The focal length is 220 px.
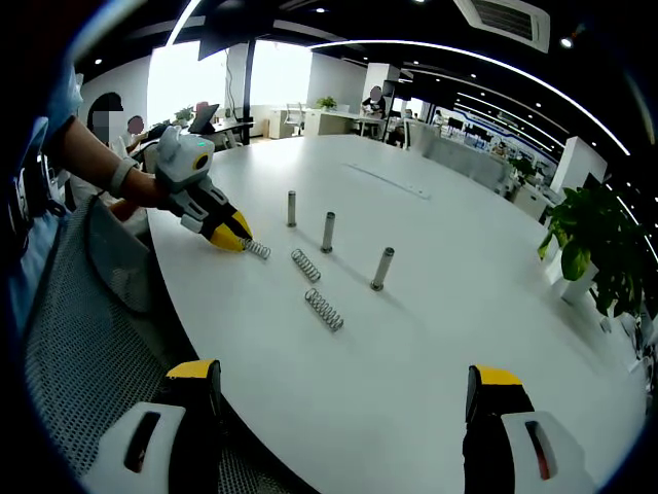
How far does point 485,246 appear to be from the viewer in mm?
399

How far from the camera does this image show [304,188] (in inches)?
18.05

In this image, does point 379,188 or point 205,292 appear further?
point 379,188

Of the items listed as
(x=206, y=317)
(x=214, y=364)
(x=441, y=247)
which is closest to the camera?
(x=214, y=364)

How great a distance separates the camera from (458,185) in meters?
0.721

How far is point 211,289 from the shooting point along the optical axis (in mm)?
226

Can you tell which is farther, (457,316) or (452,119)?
(452,119)

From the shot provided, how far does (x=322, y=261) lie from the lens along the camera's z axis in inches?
11.40

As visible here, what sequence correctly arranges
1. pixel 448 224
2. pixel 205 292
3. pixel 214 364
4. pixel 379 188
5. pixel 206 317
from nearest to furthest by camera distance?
pixel 214 364 → pixel 206 317 → pixel 205 292 → pixel 448 224 → pixel 379 188

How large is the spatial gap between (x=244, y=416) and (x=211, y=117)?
1012mm

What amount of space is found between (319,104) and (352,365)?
14.835 feet

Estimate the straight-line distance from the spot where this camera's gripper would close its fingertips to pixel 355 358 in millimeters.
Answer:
76

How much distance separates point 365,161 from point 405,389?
0.727 metres

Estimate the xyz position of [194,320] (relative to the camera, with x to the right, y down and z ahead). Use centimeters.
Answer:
(-15.5, 6.1, 19.2)

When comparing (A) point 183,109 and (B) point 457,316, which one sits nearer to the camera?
(B) point 457,316

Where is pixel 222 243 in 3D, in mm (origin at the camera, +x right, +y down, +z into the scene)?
(-155, -27, 260)

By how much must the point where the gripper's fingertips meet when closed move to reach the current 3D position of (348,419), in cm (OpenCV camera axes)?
(0.3, 6.9, 2.4)

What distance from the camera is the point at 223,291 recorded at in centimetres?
22.8

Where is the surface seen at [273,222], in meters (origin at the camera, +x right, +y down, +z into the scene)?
(-0.107, -0.067, 0.344)

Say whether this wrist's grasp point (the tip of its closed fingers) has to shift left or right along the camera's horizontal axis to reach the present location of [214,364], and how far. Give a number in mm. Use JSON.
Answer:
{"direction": "left", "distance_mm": 66}

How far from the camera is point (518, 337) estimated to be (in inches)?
8.96

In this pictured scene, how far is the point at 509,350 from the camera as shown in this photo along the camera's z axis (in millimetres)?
210

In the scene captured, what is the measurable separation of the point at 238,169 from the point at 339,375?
580 mm

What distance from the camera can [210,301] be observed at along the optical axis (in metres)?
0.215

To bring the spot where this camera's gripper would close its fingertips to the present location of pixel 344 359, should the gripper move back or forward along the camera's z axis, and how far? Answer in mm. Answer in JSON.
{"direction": "forward", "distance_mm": 67}

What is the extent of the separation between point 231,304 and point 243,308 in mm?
15

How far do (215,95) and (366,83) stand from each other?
3.455 meters
